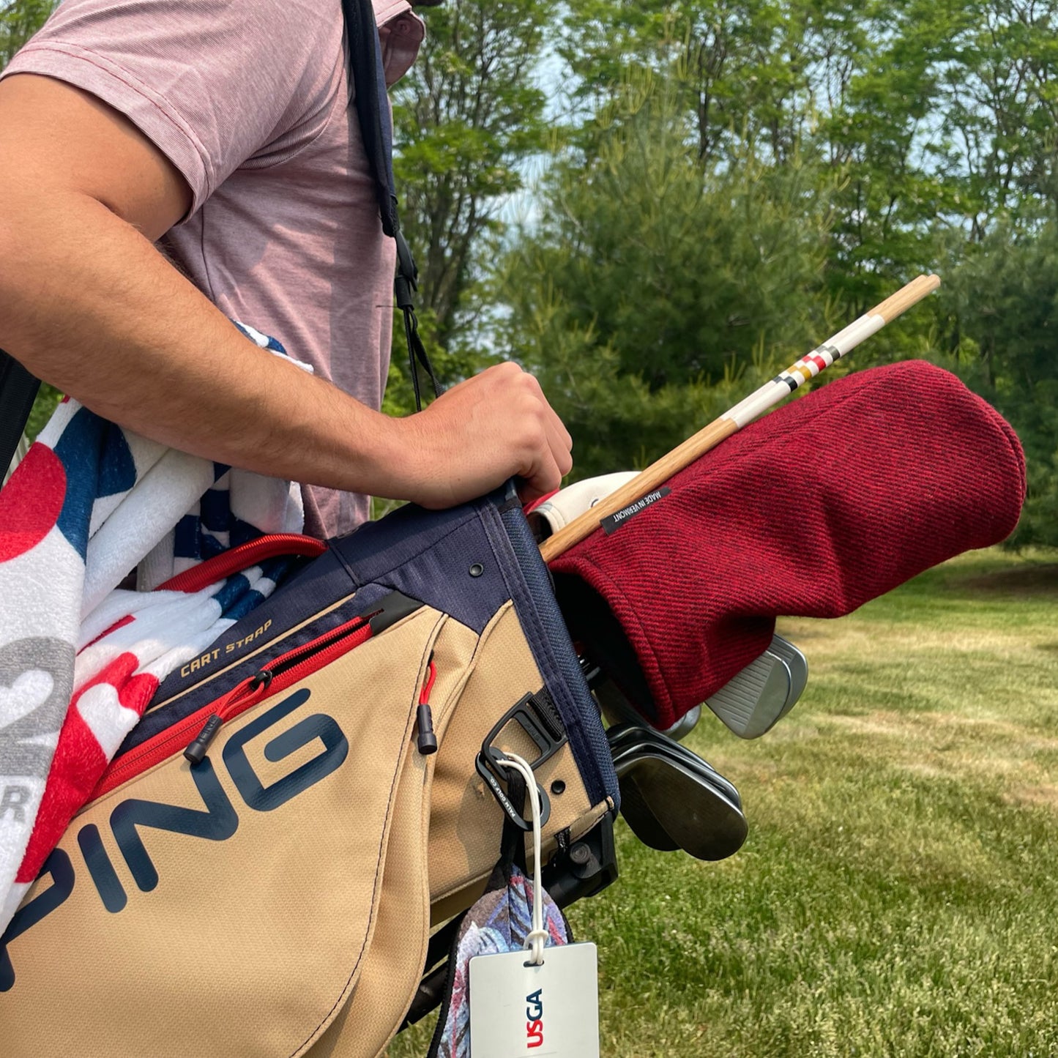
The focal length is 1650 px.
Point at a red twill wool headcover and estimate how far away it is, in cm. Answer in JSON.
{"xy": [791, 529], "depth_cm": 107.1}
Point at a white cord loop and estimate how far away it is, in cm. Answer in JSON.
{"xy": [537, 929], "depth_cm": 99.4}
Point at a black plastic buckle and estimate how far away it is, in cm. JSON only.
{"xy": [496, 755], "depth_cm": 102.6}
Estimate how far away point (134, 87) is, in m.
0.980
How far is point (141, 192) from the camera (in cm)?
100.2
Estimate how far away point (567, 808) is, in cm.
105.1
